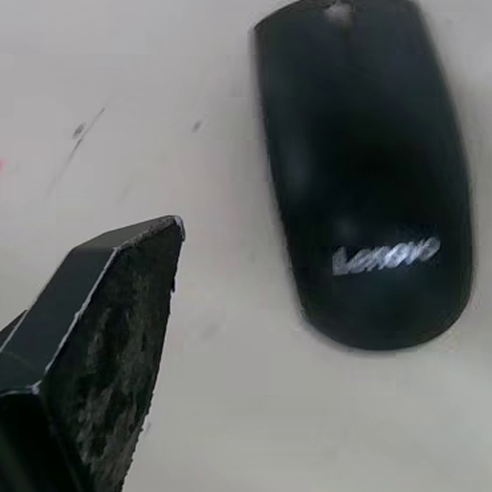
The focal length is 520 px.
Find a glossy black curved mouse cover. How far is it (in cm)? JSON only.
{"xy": [359, 51], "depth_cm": 15.4}
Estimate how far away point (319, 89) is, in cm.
15.0
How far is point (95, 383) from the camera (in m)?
0.063
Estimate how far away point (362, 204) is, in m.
0.138
